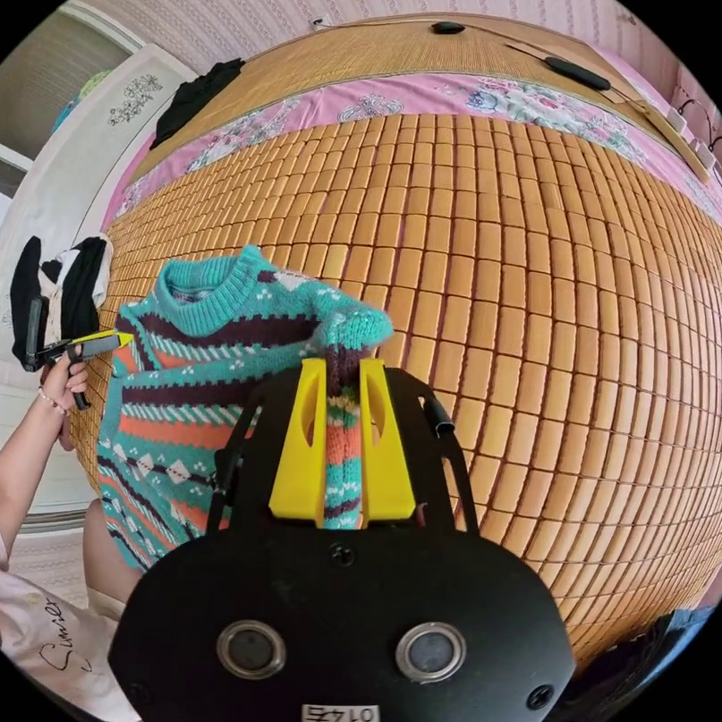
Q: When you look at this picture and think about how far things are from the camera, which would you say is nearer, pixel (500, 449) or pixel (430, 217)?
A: Pixel (500, 449) is closest.
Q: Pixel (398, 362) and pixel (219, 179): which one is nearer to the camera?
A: Pixel (398, 362) is nearer the lens.
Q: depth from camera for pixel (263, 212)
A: It's roughly 25.9 cm from the lens.
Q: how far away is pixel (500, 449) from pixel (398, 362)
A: Somewhere around 9.7 cm.
